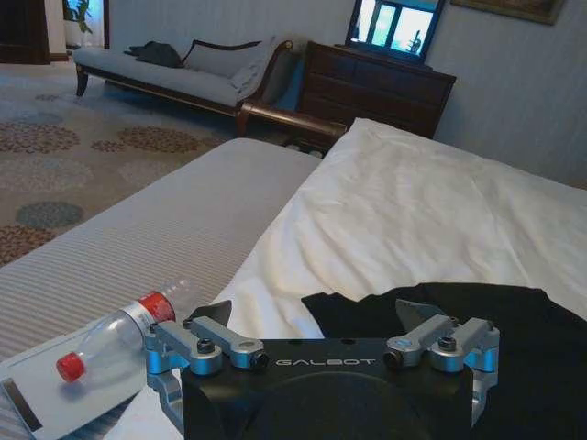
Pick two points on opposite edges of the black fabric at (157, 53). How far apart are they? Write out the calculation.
Physical size ≈ 47.5 cm
Edges: (129, 47), (180, 58)
Size in the image = √((180 - 129)² + (58 - 47)²) = 52 px
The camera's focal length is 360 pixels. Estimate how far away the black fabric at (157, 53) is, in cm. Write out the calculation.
Depth = focal length × physical size / size in the image = 360 × 47.5 / 52 = 328.8 cm
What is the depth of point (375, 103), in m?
2.871
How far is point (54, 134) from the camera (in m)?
2.266
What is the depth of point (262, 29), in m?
3.272
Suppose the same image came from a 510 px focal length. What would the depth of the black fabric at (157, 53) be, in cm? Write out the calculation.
Depth = focal length × physical size / size in the image = 510 × 47.5 / 52 = 465.9 cm
